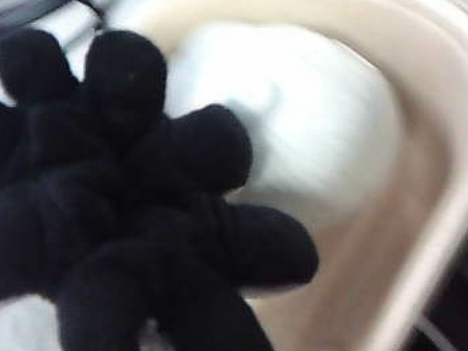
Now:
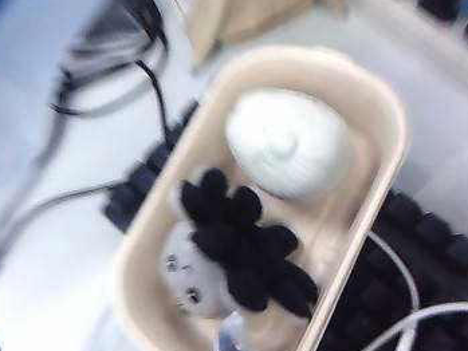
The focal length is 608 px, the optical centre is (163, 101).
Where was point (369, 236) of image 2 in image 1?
[423, 329]
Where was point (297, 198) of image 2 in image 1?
hidden
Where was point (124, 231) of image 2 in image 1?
hidden
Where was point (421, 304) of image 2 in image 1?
out of view
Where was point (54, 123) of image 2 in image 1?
out of view
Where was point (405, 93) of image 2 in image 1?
out of view
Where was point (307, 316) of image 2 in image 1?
out of view
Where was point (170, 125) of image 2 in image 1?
hidden
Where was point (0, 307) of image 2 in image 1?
out of view
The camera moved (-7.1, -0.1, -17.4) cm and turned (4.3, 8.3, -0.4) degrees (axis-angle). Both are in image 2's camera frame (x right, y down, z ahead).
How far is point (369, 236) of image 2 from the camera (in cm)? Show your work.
Same point in image 1: (423, 329)
Lens distortion: small
Corrected for the turn = (423, 329) rotated by (-4.3, -8.3, 0.4) degrees = (329, 371)
Disparity in y = 371 - 236 = 135 px
Pixels from centre = 371 - 101 = 270 px
Depth = (focal length * move down - pixels from centre * move ahead) / disparity = (608 * (-0.1) - 270 * (-17.4)) / 135 = (-60.8 - (-4698)) / 135 = 4637.2 / 135 = 34.3 cm
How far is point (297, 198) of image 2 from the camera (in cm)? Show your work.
Same point in image 1: hidden, so can't triangulate
Depth by eye ~ 33.6 cm
